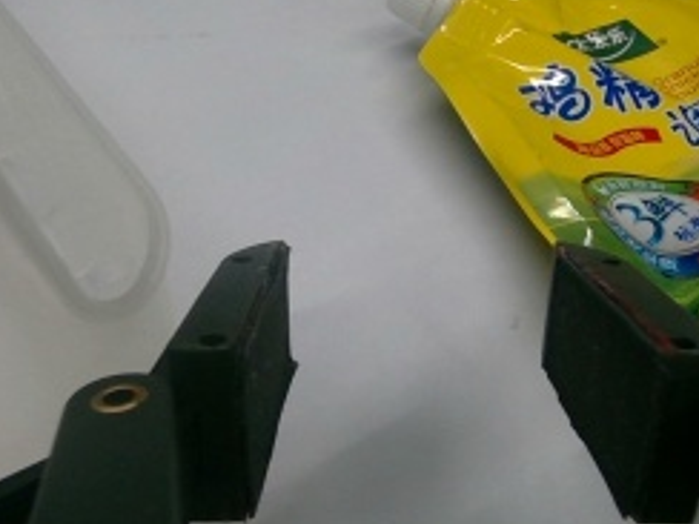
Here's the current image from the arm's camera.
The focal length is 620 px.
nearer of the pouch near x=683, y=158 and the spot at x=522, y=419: the spot at x=522, y=419
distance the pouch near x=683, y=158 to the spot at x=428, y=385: 103 millimeters
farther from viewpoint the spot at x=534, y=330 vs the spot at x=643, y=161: the spot at x=643, y=161
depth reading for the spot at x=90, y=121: 190 millimeters
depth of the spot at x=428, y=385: 133 millimeters
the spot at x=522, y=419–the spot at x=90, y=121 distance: 150 millimeters
